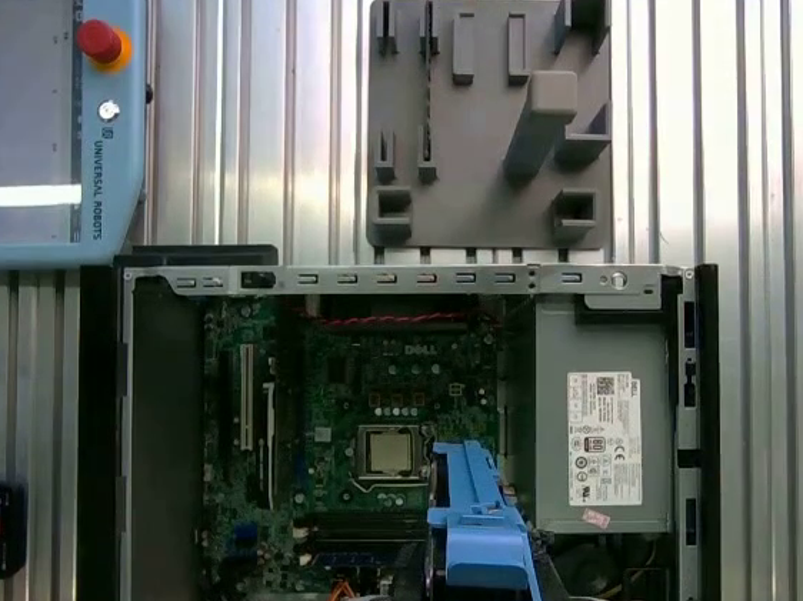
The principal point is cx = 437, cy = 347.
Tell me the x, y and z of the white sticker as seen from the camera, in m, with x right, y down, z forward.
[0.097, 0.051, 0.330]
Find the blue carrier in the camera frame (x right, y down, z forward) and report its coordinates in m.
[0.009, 0.046, 0.140]
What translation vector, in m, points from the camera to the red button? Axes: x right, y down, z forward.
[-0.261, -0.236, 0.429]
